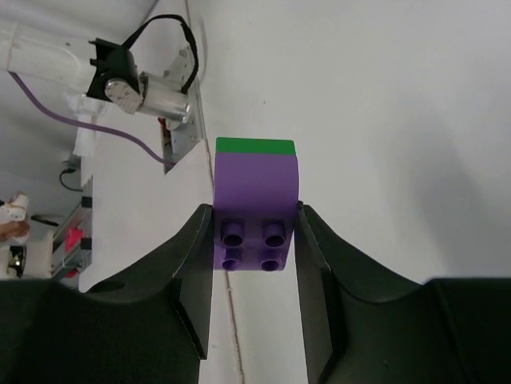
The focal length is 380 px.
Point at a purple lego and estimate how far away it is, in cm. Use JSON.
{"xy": [256, 171], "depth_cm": 14.1}
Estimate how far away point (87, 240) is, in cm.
91.8
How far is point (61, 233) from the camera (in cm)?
107.3
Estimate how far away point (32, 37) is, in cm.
48.5
